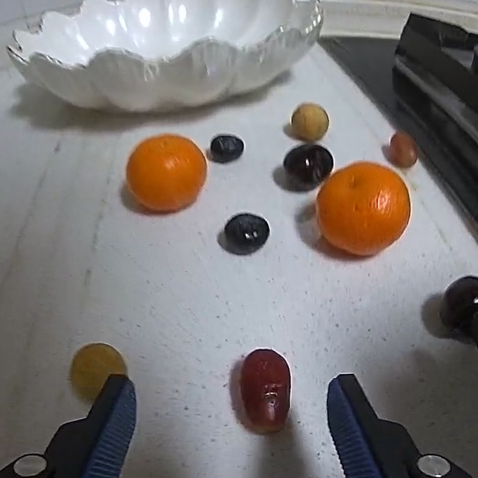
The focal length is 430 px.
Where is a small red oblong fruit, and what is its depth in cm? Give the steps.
Pixel: (264, 376)
Edges: (264, 349), (264, 433)
Apparent size = 433 − 349 = 84 px
Real size ≈ 3.0 cm
Depth = focal length × real size / apparent size = 430 × 3.0 / 84 = 15.4 cm
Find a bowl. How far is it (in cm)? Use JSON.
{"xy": [198, 45], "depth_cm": 24.4}
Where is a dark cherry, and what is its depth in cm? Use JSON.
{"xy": [307, 163], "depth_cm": 23.5}
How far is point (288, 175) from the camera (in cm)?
24.2
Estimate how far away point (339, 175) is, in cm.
20.0
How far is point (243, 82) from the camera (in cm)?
30.0
